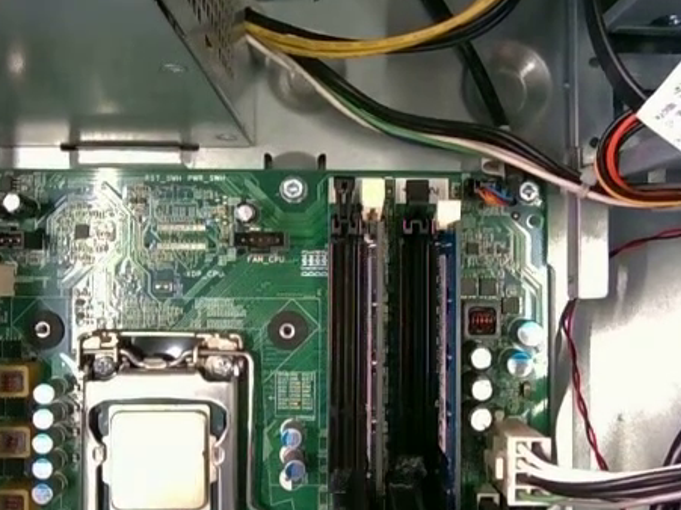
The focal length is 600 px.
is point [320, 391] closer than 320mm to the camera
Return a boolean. True
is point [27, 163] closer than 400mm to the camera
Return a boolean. True
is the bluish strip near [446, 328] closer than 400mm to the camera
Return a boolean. True
